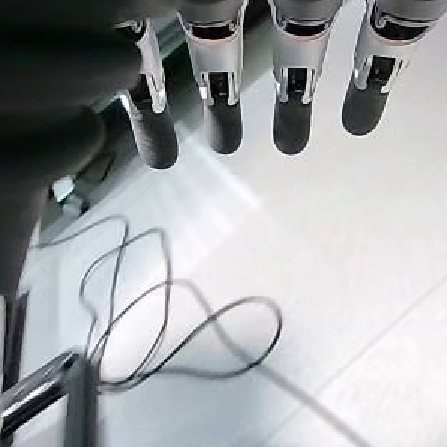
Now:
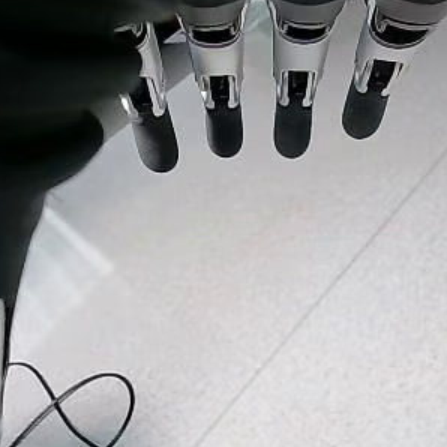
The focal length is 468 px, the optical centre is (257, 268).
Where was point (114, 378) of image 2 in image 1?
[264, 302]
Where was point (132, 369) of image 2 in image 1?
[280, 296]
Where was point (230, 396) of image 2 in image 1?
[377, 331]
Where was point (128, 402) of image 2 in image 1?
[276, 324]
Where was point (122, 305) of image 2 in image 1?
[272, 237]
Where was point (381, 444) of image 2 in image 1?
out of view
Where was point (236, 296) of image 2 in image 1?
[388, 236]
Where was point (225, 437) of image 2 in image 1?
[371, 368]
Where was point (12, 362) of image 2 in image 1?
[173, 279]
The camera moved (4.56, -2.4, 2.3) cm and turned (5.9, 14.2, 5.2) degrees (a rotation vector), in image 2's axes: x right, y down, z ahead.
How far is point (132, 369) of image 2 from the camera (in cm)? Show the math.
Same point in image 1: (280, 296)
Lens distortion: small
Without the rotation = (280, 296) rotated by (-5.9, -14.2, -5.2) degrees = (167, 349)
Shift in x = 167 - 132 = 35 px
Pixels from centre = 167 - 257 = -90 px
Depth = (focal length × move right - pixels from centre × move ahead) / shift = (468 × 4.56 - (-90) × 2.3) / 35 = (2134.08 - (-207)) / 35 = 2341.08 / 35 = 66.9 cm
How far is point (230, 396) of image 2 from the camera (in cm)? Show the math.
Same point in image 1: (377, 331)
Lens distortion: small
Without the rotation = (377, 331) rotated by (-5.9, -14.2, -5.2) degrees = (267, 372)
Shift in x = 267 - 230 = 37 px
Pixels from centre = 267 - 257 = 10 px
Depth = (focal length × move right - pixels from centre × move ahead) / shift = (468 × 4.56 - 10 × 2.3) / 37 = (2134.08 - 23) / 37 = 2111.08 / 37 = 57.1 cm
